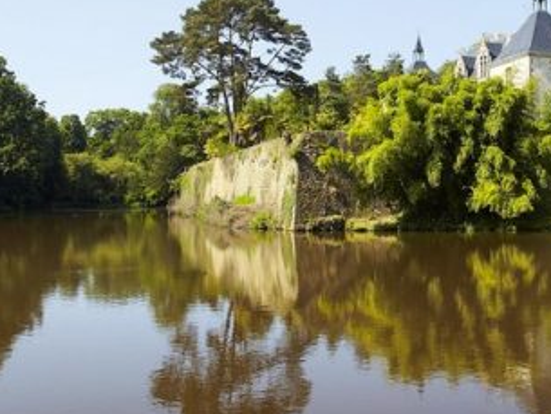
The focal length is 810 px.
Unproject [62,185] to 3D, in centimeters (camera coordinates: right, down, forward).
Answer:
(-1599, -175, 6596)

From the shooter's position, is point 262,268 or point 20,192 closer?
point 262,268

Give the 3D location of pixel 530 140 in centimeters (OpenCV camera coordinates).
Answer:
(990, -260, 3041)

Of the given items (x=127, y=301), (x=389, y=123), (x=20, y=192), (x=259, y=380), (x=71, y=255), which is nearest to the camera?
(x=259, y=380)

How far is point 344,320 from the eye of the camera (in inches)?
490

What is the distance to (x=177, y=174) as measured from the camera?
205ft

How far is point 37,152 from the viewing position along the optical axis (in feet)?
187

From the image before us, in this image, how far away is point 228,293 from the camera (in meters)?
15.9

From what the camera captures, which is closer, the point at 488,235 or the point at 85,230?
the point at 488,235

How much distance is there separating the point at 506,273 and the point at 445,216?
1515 centimetres

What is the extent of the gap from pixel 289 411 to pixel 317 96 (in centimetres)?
4033

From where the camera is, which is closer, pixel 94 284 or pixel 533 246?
pixel 94 284

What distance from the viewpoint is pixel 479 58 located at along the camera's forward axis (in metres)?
45.7

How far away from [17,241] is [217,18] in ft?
53.7

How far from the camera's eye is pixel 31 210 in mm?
62072

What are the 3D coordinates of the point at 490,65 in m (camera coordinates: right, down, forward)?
(12.20, -8.03, 44.62)

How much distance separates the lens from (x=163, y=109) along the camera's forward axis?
7925 cm

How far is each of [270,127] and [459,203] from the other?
1993 cm

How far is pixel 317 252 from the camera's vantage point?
81.5 ft

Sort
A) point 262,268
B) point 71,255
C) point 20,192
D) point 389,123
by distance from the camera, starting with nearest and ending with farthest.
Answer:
point 262,268
point 71,255
point 389,123
point 20,192

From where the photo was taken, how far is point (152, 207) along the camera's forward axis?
225 ft

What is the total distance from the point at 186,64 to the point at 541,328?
1400 inches

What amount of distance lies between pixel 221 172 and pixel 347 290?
3019cm
